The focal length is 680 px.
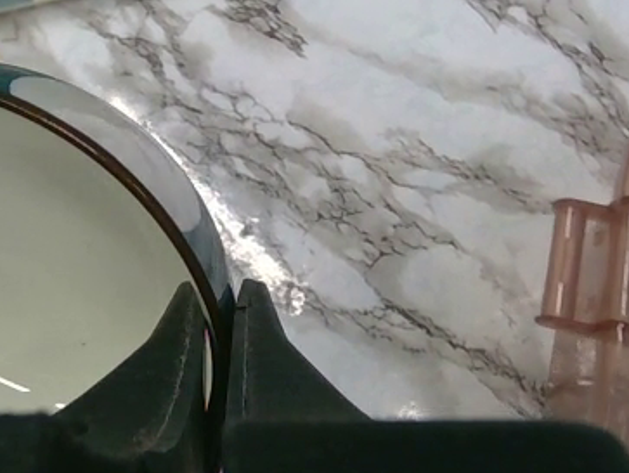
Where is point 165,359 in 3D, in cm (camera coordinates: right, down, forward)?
(-2.2, 1.8, 9.9)

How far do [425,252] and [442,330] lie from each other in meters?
0.044

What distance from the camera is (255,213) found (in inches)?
15.73

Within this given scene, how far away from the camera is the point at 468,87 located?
1.373 feet

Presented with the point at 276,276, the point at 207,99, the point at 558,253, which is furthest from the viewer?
the point at 207,99

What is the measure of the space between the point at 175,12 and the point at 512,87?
21.8 cm

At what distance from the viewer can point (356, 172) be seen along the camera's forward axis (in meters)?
0.405

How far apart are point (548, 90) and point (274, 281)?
0.200 m

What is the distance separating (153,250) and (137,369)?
61 millimetres

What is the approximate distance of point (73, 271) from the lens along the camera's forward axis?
0.158 metres

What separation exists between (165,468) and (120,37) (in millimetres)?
420

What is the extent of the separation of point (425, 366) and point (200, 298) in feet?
0.875

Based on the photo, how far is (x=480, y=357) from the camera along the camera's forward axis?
0.376m

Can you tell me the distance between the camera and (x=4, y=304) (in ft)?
0.525

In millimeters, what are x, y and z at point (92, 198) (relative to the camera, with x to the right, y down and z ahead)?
(-50, -9, 149)

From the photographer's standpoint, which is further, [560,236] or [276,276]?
[276,276]

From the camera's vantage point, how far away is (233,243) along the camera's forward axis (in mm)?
395

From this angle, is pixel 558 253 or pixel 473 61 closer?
pixel 558 253

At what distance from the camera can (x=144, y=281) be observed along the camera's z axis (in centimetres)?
15.6

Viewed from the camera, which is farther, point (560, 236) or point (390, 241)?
point (390, 241)

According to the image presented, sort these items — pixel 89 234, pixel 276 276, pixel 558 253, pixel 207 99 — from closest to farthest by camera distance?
1. pixel 89 234
2. pixel 558 253
3. pixel 276 276
4. pixel 207 99

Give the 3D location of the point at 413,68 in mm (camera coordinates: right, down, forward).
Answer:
(60, -104, 423)

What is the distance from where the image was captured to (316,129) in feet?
1.355
